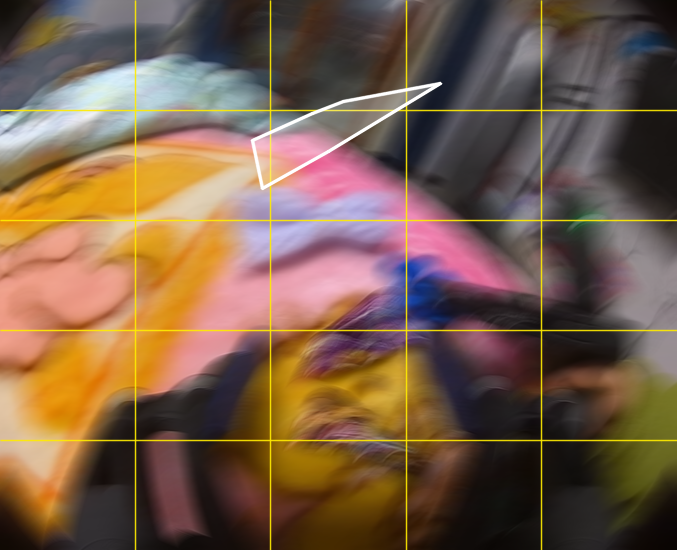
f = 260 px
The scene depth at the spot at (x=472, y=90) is one hundred fifty-five centimetres.
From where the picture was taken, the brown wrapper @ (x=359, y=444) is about eleven centimetres away.
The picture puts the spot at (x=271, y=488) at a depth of nine centimetres.
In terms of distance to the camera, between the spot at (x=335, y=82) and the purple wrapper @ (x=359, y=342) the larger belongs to the spot at (x=335, y=82).
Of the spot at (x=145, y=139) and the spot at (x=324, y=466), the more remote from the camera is the spot at (x=145, y=139).
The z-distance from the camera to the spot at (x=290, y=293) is eighteen centimetres.
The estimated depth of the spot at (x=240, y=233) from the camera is seventeen centimetres.
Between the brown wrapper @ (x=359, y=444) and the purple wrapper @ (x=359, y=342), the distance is six centimetres.
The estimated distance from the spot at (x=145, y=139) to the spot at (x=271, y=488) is forty-two centimetres.
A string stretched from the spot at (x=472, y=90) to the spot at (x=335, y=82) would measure one hundred twenty-three centimetres.
